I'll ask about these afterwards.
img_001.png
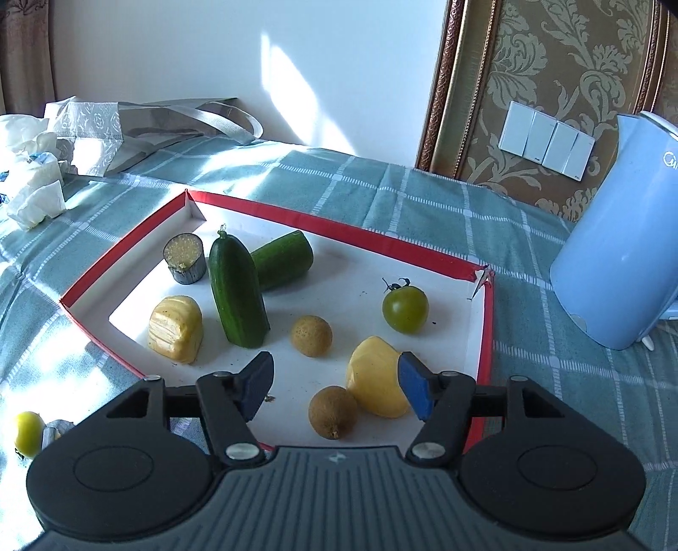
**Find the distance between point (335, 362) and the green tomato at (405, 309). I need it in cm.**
6.2 centimeters.

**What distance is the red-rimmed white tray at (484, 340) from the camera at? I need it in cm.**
20.8 centimeters.

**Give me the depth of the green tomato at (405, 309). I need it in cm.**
22.2 centimeters.

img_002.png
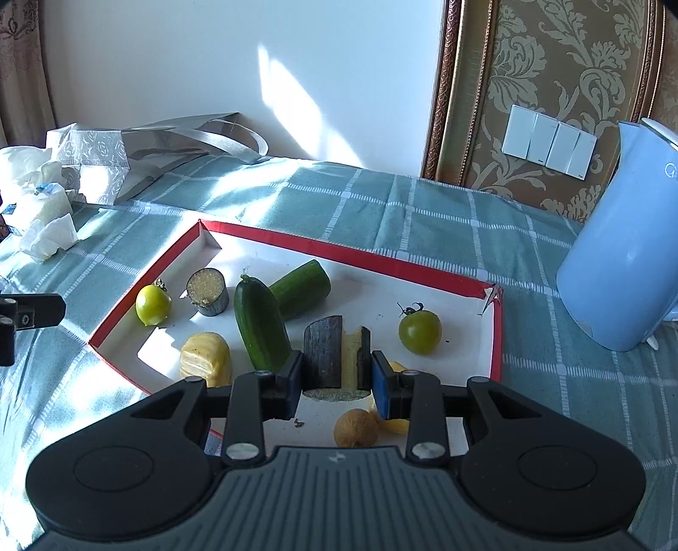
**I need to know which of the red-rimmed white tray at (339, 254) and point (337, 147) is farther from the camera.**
Point (337, 147).

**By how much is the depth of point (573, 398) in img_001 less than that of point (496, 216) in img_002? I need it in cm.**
19.7 centimeters.

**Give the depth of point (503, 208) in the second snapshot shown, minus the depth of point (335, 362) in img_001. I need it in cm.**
19.6 centimeters.

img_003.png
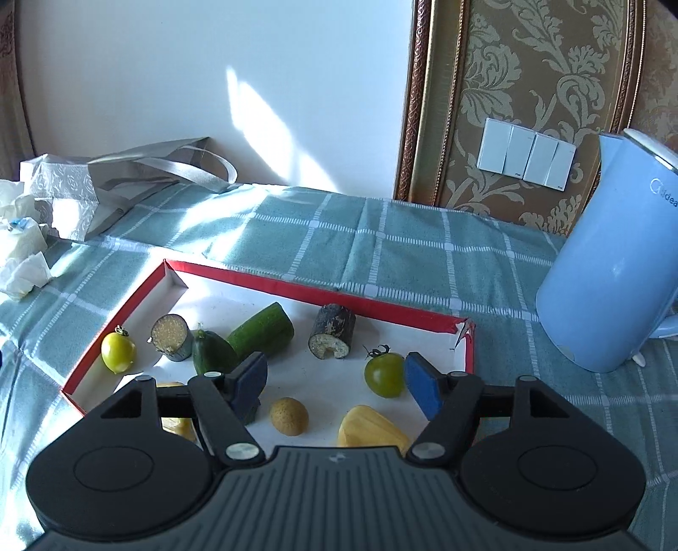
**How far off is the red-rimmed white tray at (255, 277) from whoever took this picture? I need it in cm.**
29.4 centimeters.

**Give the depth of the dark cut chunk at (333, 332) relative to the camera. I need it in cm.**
24.6 centimeters.

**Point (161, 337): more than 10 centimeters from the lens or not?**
Yes.

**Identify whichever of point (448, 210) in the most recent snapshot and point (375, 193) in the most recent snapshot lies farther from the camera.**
Point (375, 193) in the most recent snapshot.

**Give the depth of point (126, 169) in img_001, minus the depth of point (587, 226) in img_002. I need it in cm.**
12.7 centimeters.

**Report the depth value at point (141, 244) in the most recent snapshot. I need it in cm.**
36.9 centimeters.

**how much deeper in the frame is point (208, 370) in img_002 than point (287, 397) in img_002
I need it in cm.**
11.5 centimeters.

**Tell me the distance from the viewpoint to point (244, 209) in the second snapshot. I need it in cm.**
39.0 centimeters.

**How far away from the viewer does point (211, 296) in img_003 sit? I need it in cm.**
31.2 centimeters.

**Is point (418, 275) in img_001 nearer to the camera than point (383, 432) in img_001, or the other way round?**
Point (383, 432) in img_001.

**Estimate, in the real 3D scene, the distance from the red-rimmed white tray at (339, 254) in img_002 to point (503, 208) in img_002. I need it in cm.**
28.1 centimeters.

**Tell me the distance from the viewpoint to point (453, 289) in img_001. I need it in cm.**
26.6 centimeters.

